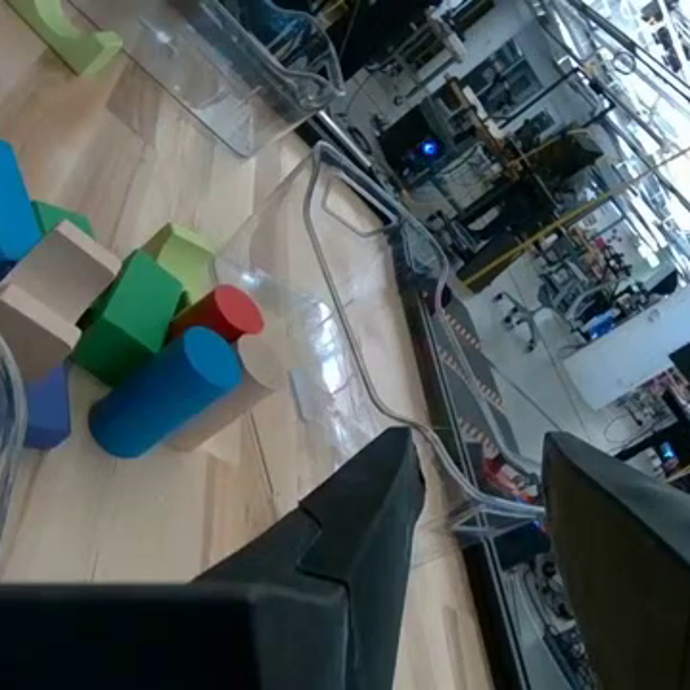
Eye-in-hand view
1. Towing the light green block at (83, 48) and the pale unpainted wooden block at (66, 271) away from the lens together, is the light green block at (83, 48) the trailing one?
no
2. Scanning the image from right to left, would you reach the red cylinder at (225, 309) before or after the gripper?
after
3. Which of the pale unpainted wooden block at (66, 271) or the light green block at (83, 48) would a wiper moving upward from the image's bottom border reach sooner?
the pale unpainted wooden block
4. Comparing closeness to the camera, which of these claims is a mistake: the light green block at (83, 48) is nearer or the pale unpainted wooden block at (66, 271) is nearer?
the light green block is nearer
5. Drawing a vertical line through the red cylinder at (225, 309), how many of the light green block at (83, 48) and the red cylinder at (225, 309) lie strictly to its right in the picture: none or one?
none
6. If the arm reached for the image centre instead of the light green block at (83, 48), which way would it be off from the light green block at (83, 48), left or right?
right
